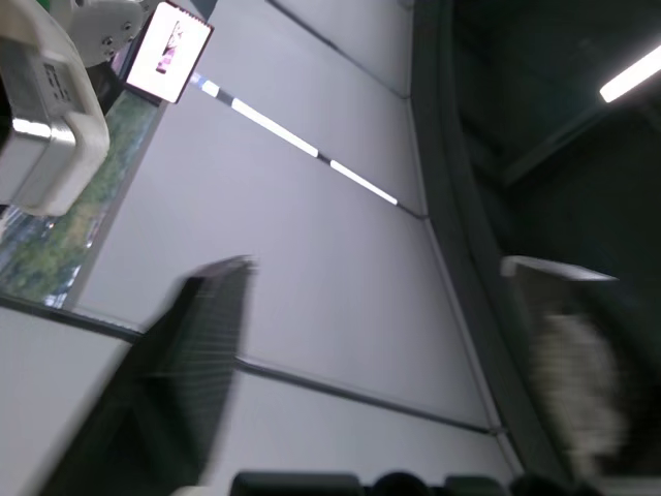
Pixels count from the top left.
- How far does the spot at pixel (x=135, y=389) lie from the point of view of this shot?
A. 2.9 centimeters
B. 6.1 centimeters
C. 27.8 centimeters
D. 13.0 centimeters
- B.
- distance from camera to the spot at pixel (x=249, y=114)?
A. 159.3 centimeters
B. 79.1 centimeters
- A.
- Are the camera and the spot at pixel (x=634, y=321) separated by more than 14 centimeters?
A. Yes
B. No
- B.
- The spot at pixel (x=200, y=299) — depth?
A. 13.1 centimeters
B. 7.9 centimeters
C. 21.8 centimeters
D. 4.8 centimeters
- B.
